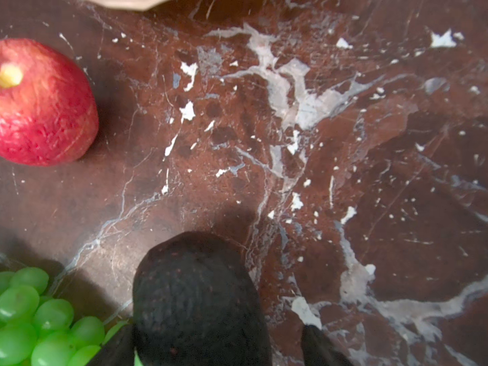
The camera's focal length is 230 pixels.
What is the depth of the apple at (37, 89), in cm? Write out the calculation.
Physical size: about 5.4 cm
Endpoints: (0, 155), (59, 53)
Size in the image = sqrt((59 - 0)^2 + (155 - 53)^2) = 118 px
Depth = focal length * physical size / size in the image = 230 * 5.4 / 118 = 10.5 cm
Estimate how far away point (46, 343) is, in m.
0.11
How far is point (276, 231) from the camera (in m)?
0.13
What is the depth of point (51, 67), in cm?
10.5
